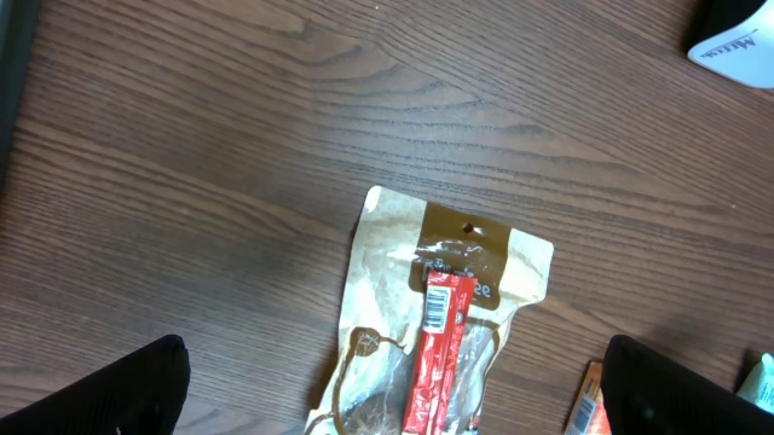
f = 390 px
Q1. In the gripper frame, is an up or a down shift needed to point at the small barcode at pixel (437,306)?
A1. Go down.

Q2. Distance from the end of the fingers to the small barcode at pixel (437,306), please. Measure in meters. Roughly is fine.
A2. I estimate 0.17 m.

